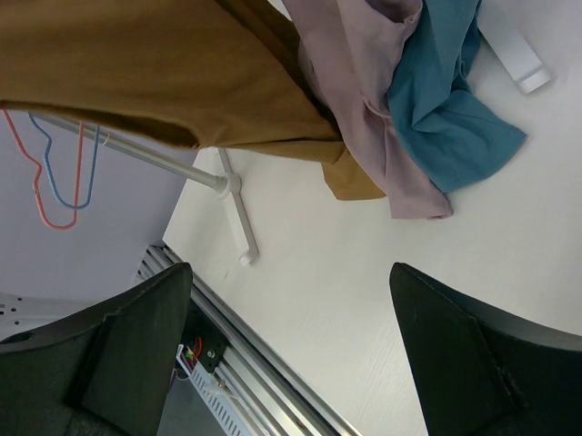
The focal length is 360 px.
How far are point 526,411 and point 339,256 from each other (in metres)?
0.451

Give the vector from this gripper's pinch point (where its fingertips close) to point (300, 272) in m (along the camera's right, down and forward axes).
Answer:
(0.011, 0.059, 0.409)

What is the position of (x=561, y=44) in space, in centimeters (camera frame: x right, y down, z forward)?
(29.2, -19.4, 38.5)

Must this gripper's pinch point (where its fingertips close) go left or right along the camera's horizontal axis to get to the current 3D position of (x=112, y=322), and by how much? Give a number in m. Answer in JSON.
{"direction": "left", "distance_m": 0.042}

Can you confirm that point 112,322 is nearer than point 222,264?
Yes

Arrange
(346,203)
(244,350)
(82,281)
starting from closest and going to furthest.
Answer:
(346,203) → (244,350) → (82,281)

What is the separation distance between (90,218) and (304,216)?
0.519 metres

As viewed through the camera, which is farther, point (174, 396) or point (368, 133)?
point (174, 396)

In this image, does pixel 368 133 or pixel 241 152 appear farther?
pixel 241 152

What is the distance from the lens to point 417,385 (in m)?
0.119

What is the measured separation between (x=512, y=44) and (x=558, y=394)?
0.459 meters

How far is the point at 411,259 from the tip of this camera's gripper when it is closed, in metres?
0.329

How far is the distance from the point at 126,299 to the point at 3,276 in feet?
2.735

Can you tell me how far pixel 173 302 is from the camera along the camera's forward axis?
0.411ft

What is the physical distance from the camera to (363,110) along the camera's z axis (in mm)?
488

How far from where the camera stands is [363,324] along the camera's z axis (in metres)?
0.466

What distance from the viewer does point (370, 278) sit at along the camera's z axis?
0.474m

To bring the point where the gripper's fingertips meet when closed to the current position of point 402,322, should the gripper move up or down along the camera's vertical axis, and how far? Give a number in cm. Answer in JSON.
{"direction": "down", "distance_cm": 1.9}

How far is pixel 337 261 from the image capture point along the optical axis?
51.6cm

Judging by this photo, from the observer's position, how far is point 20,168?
675 millimetres

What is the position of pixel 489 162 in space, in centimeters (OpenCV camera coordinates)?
(22.1, -6.8, 40.0)

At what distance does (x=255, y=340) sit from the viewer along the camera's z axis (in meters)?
0.593

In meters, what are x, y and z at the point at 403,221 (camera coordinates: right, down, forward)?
(0.141, -0.001, 0.462)

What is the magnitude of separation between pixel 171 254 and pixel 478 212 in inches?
27.21

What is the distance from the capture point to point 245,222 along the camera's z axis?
662mm

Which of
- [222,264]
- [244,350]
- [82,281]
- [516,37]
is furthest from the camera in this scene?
[82,281]

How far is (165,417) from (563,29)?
87.7cm
